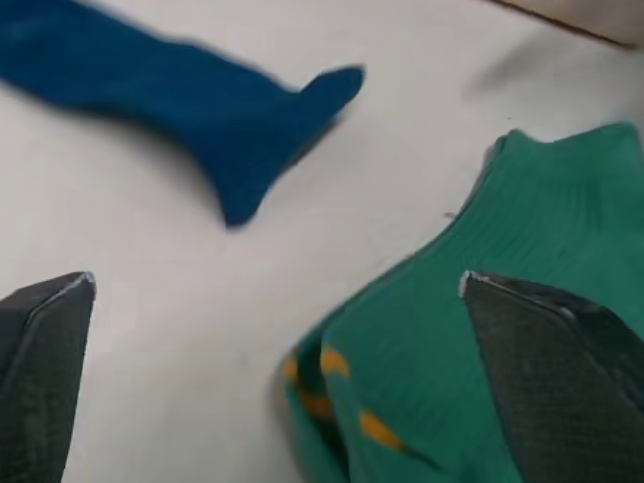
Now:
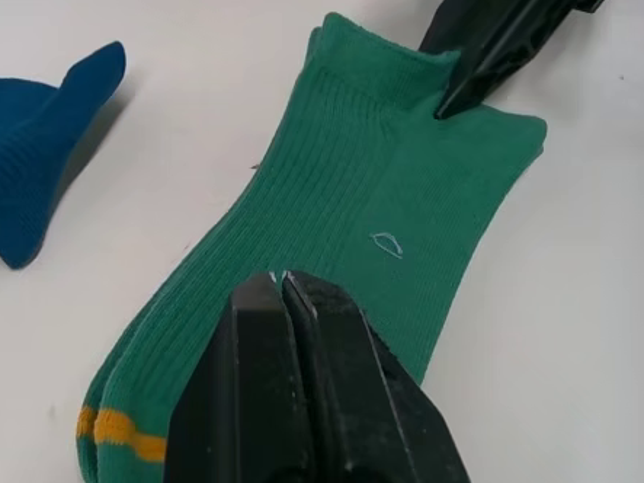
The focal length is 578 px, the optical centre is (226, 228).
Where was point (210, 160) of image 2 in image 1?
[405, 195]
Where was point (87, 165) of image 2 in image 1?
[299, 162]
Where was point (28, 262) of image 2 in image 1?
[244, 224]
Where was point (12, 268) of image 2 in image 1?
[229, 224]
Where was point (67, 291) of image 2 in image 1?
[271, 262]
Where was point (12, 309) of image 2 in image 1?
[223, 259]
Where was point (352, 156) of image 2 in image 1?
[543, 236]
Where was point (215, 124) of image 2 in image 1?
[414, 166]
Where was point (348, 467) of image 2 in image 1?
on the gripper
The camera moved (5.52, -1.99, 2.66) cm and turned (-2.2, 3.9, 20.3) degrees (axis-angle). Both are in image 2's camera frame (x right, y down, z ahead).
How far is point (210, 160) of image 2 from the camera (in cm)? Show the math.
Match in image 1: (405, 195)
Lens distortion: small
Corrected for the turn = (405, 195) rotated by (2.2, -3.9, -20.3) degrees = (338, 121)
Shift in x = 338 - 210 = 128 px
Pixels from centre = 338 - 226 = 112 px
Depth = (focal length * move right - pixels from centre * move ahead) / shift = (578 * 5.52 - 112 * 2.66) / 128 = (3190.56 - 297.92) / 128 = 2892.64 / 128 = 22.6 cm
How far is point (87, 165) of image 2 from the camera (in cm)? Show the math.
Match in image 1: (299, 162)
Lens distortion: small
Corrected for the turn = (299, 162) rotated by (2.2, -3.9, -20.3) degrees = (229, 126)
Shift in x = 229 - 87 = 142 px
Pixels from centre = 229 - 226 = 3 px
Depth = (focal length * move right - pixels from centre * move ahead) / shift = (578 * 5.52 - 3 * 2.66) / 142 = (3190.56 - 7.98) / 142 = 3182.58 / 142 = 22.4 cm
